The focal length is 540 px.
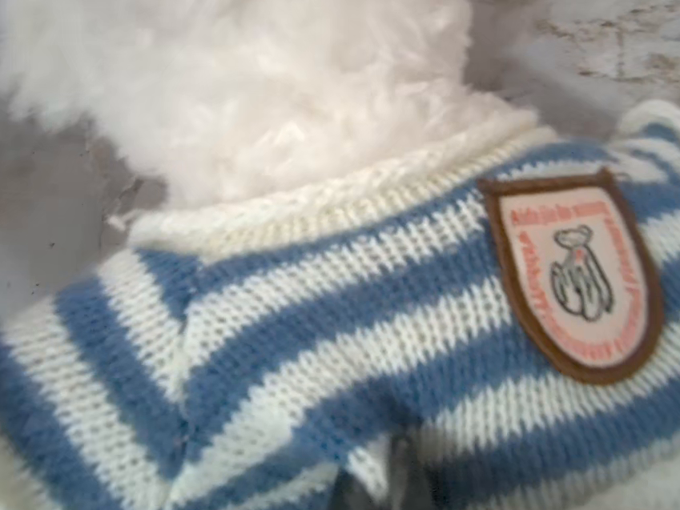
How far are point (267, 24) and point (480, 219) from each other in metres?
0.053

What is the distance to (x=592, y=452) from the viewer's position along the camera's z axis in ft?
0.281

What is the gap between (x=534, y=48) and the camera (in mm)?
181

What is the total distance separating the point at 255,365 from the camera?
0.310 feet

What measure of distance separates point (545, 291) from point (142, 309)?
6.9 cm

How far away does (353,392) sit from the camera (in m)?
0.091

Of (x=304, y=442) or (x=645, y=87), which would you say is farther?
(x=645, y=87)

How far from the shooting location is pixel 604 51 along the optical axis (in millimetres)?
172

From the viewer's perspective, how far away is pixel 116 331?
101mm

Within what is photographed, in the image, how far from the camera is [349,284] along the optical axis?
0.306 feet

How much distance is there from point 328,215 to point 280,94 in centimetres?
2.6

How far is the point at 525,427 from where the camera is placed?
87 millimetres

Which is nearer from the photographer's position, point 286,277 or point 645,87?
point 286,277

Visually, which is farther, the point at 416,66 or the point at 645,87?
the point at 645,87

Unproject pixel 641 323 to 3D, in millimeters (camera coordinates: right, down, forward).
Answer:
(49, 10, 86)

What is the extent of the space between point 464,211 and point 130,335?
0.061 m

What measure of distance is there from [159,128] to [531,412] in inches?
3.50

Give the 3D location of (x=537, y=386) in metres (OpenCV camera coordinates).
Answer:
(0.031, 0.019, 0.087)

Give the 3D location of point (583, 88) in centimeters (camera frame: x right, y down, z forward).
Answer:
(8.3, -5.3, 17.3)

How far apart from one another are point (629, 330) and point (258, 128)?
0.075 metres

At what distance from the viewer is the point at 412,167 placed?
9.6 cm
